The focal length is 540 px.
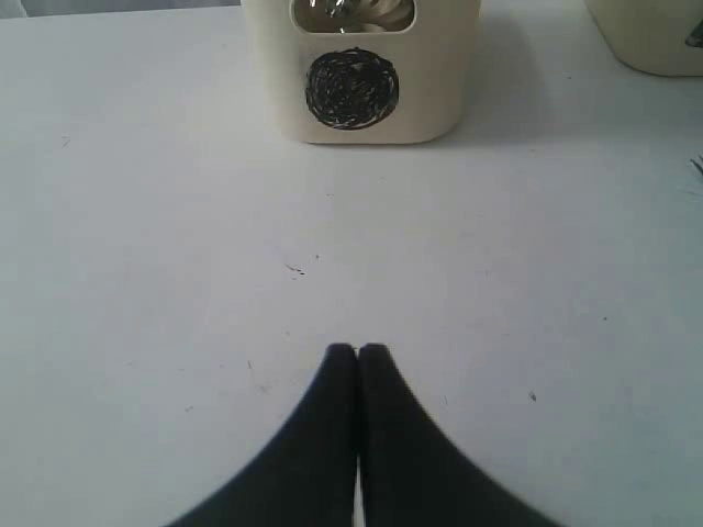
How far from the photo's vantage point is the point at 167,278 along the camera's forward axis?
0.332 meters

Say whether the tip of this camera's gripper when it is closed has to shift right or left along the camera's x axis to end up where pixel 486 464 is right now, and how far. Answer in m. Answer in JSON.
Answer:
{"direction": "right", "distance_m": 0.058}

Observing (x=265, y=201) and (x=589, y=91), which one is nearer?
(x=265, y=201)

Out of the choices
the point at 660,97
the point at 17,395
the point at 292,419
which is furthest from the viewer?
the point at 660,97

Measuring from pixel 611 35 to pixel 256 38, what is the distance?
335mm

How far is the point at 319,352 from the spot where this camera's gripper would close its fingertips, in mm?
168

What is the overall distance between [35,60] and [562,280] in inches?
22.08

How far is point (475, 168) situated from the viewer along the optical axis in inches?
15.71

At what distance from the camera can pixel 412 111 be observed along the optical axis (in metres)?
0.394

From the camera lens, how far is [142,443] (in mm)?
253

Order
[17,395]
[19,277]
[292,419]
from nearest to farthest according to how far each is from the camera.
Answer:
[292,419] → [17,395] → [19,277]

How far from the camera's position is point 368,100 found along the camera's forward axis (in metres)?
0.388

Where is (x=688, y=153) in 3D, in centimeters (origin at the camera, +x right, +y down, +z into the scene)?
(24.8, -6.3, 40.0)

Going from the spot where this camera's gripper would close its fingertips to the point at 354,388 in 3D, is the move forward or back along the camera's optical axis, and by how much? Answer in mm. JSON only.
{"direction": "back", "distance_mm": 25}

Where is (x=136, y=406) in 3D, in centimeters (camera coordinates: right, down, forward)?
(-10.4, 8.2, 26.7)

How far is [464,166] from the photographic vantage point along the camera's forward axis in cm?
40.2

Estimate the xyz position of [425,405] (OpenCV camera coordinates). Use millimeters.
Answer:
(36, 79, 258)

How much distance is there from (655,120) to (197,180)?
0.360 meters

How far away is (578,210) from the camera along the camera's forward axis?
0.360 meters

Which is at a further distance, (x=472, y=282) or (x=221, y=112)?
(x=221, y=112)

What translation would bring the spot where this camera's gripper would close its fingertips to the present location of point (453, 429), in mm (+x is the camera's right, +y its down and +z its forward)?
(46, 56, 130)

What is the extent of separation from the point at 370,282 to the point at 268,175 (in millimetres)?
136

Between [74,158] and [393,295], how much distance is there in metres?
0.293

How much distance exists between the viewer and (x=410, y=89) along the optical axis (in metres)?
0.380

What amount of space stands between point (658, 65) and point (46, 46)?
2.006 ft

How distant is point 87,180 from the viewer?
1.357 ft
